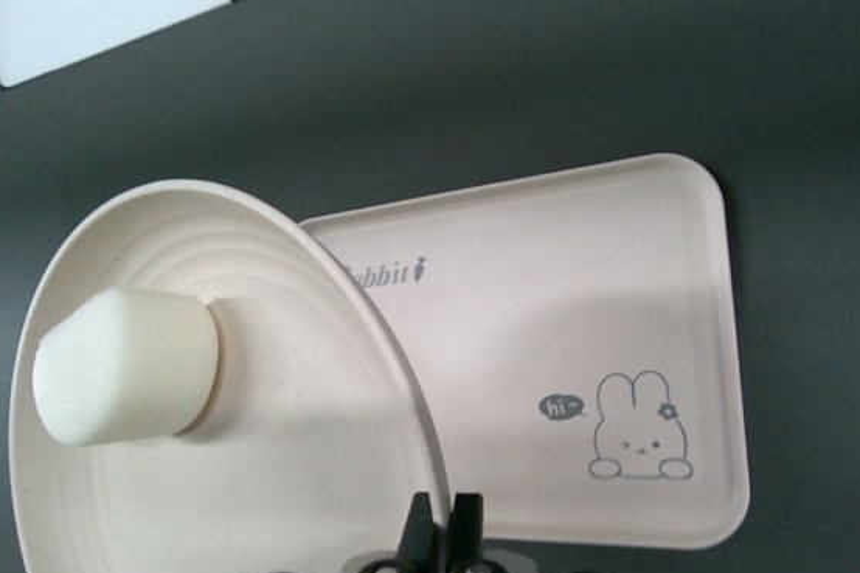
1. To set a cup down right next to the round cream plate located at <207, 556>, which side of the image should it go on, right or left?
left
2. For a grab at the centre of this view, which way would the grab be too far relative to the off-white bun, right or left?
right
